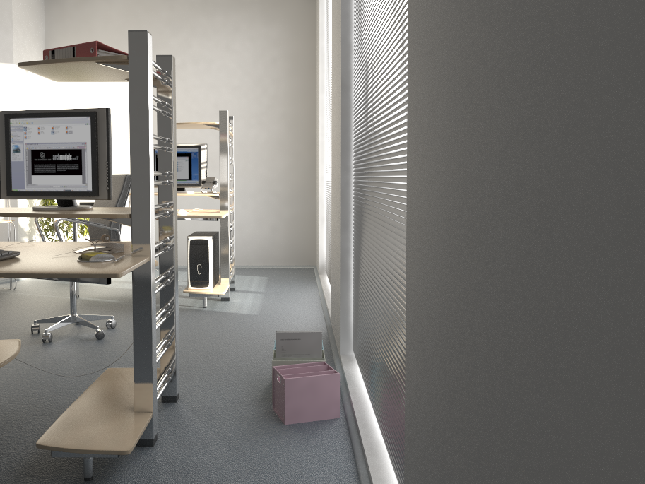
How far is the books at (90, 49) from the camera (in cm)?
258.0
